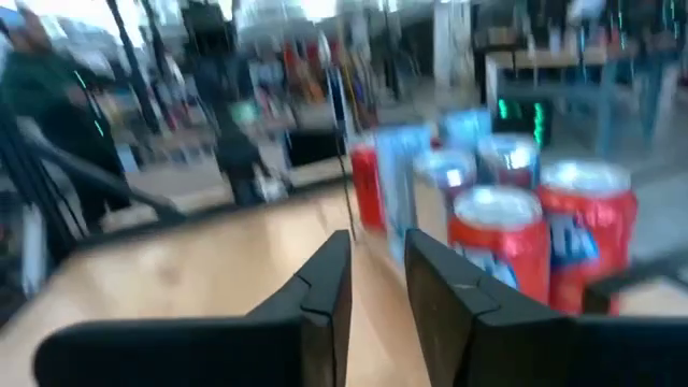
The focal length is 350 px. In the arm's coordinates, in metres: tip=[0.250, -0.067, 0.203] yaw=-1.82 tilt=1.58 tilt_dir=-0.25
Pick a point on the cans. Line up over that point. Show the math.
Cans: pixel (500, 242)
Where the gripper would land: below the picture
Gap right in the picture ≈ 0.079 m
Gap up in the picture ≈ 0.094 m
Picture right, in the arm's axes = (cos(yaw), sin(yaw)) = (cos(-1.82), sin(-1.82)) = (-0.247, -0.969)
Picture up, in the arm's axes = (-sin(yaw), cos(yaw)) = (0.969, -0.247)
Move = gap right × picture right + gap up × picture up = 0.079 × (-0.247, -0.969) + 0.094 × (0.969, -0.247) = (0.072, -0.100) m
New position = tip + move = (0.250, -0.067) + (0.072, -0.100) = (0.322, -0.167) m
Distance to move = √(0.072² + (-0.100)²) = 0.123 m
Already lined up (within 0.02 m)? 0.123 ≥ 0.02, so no
